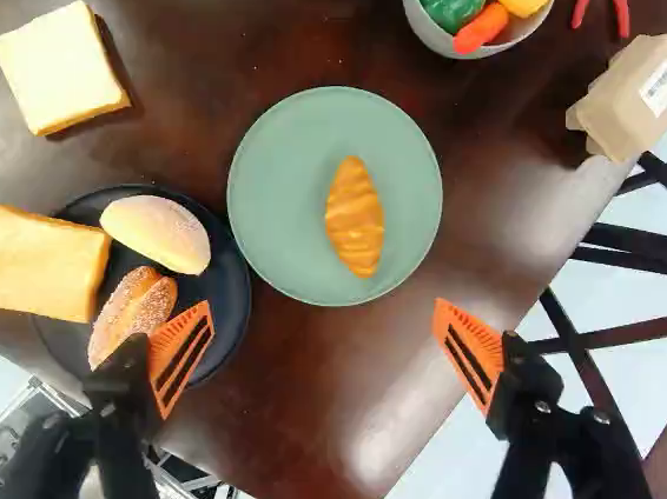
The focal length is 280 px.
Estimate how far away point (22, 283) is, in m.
0.293
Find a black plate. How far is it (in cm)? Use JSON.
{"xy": [236, 332], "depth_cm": 34.9}
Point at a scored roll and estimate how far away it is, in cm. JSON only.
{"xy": [127, 314], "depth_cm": 28.8}
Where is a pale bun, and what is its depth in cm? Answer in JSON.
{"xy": [159, 234], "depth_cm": 28.3}
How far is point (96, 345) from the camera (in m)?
0.285
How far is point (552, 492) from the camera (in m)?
1.249
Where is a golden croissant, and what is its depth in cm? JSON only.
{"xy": [355, 215], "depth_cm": 31.7}
